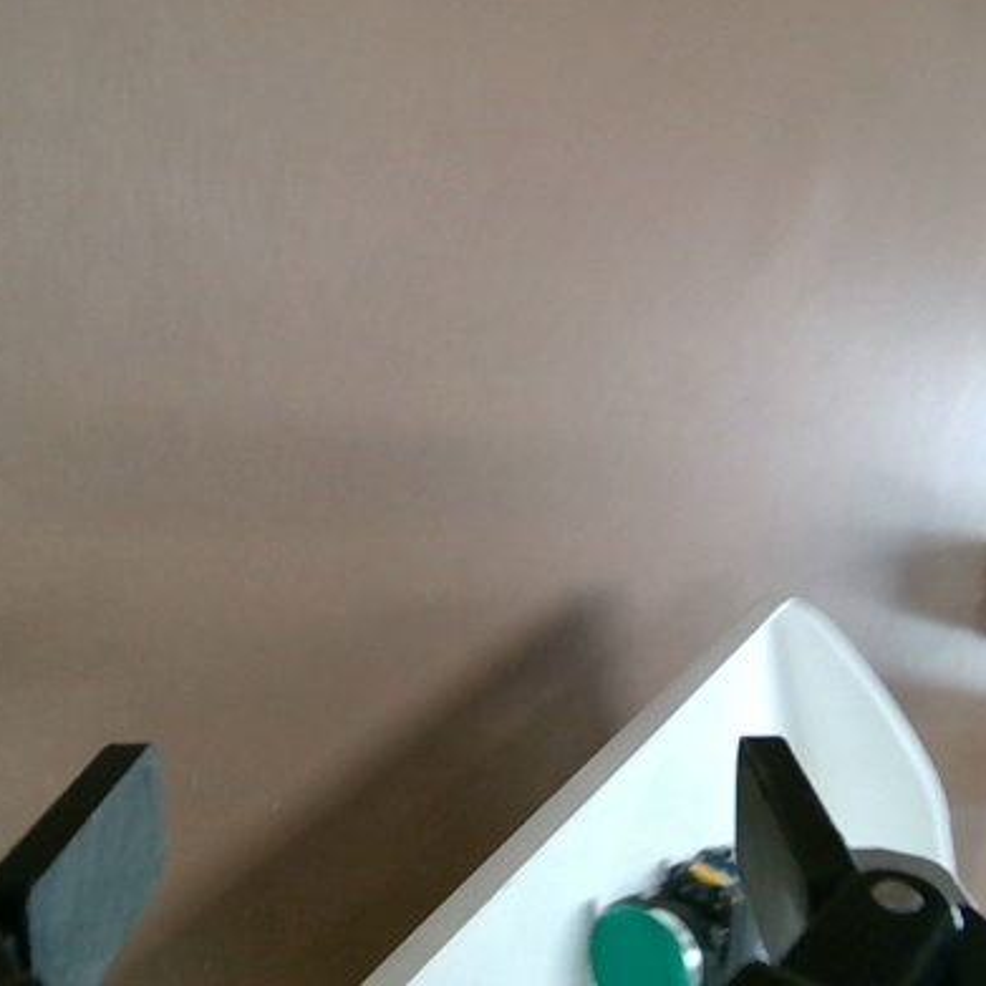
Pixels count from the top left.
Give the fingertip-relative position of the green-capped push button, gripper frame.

5.4cm right / 14.0cm down / 15.3cm forward

